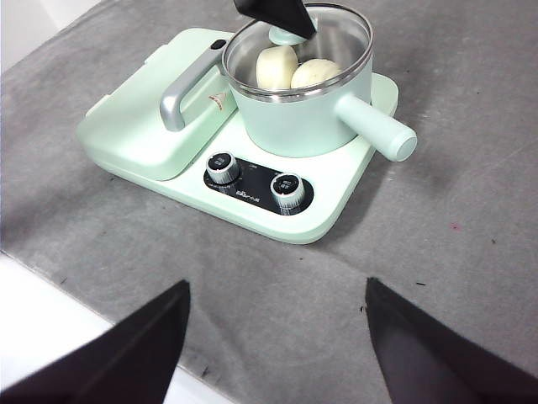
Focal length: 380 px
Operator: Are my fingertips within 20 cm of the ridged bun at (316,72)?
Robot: No
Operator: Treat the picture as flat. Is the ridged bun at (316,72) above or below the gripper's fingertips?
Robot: Above
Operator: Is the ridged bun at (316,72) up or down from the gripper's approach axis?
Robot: Up
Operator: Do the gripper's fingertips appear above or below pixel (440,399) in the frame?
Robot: Above
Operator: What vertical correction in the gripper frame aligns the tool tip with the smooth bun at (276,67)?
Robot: Up: 5.7 cm
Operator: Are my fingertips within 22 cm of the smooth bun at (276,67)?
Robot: No
